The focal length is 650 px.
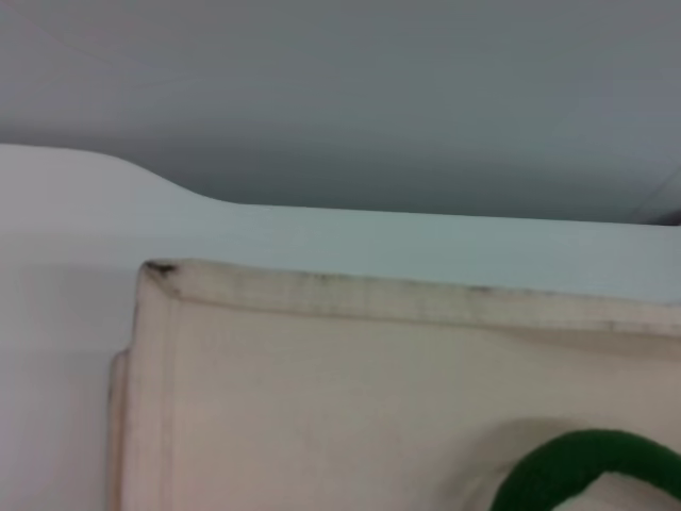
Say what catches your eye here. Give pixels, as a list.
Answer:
- handle (585, 467)

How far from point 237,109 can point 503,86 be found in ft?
0.41

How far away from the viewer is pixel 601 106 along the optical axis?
320 millimetres

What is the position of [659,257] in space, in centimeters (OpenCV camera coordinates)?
(17.6, -0.1, 35.4)

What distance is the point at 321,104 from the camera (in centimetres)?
30.0

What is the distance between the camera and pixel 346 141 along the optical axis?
32.1 cm

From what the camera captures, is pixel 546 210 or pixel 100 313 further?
pixel 546 210

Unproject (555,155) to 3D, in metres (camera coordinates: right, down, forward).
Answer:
(0.117, -0.054, 0.344)

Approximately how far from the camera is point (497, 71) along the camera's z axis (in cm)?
29.6

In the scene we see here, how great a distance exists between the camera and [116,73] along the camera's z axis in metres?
0.28

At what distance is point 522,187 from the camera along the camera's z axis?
0.36 m

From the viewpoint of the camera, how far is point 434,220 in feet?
1.06

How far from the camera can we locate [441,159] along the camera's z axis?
1.111ft

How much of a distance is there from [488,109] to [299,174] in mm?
99

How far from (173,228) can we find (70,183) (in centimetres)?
5.0

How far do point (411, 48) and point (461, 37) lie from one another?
2.2 centimetres
